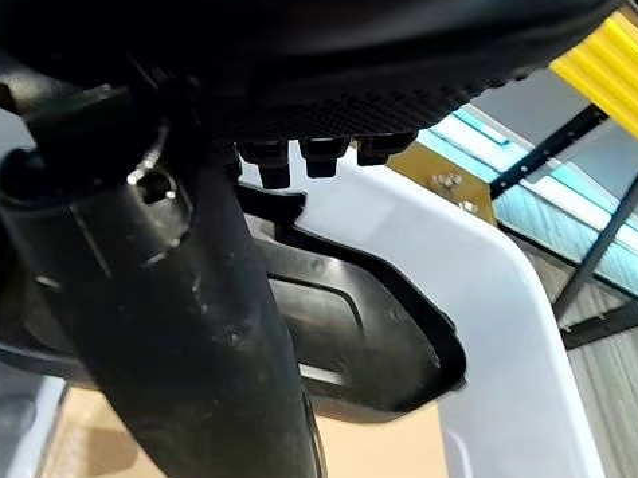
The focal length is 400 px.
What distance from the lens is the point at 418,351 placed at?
12.05 inches

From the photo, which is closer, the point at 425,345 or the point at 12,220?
the point at 12,220

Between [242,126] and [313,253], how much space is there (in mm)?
248

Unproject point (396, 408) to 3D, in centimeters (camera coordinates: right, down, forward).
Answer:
(5.4, 11.7, 27.2)

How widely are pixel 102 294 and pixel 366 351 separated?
10.03 inches

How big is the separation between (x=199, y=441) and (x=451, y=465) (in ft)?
0.898

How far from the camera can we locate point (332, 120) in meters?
0.069

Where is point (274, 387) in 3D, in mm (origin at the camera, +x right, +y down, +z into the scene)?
(-8, 27, 71)

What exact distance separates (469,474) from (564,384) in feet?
0.286

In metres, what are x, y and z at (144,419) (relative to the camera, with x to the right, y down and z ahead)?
(-0.030, 0.031, 0.065)

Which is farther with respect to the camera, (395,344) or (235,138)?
(395,344)

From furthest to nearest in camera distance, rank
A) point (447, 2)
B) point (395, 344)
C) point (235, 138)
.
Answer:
point (395, 344), point (235, 138), point (447, 2)

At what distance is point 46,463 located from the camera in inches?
7.05

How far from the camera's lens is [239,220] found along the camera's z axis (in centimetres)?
6.7

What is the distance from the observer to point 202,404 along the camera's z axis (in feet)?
0.213

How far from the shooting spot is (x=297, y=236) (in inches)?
12.08

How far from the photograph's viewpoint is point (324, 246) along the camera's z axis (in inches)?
12.37

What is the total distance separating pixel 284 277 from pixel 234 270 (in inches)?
9.15

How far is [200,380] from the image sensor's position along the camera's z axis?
63 millimetres

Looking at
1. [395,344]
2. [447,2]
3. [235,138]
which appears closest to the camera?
[447,2]

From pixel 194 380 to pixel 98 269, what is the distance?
0.024 m

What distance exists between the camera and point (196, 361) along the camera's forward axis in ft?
0.200

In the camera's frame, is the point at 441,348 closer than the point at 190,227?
No
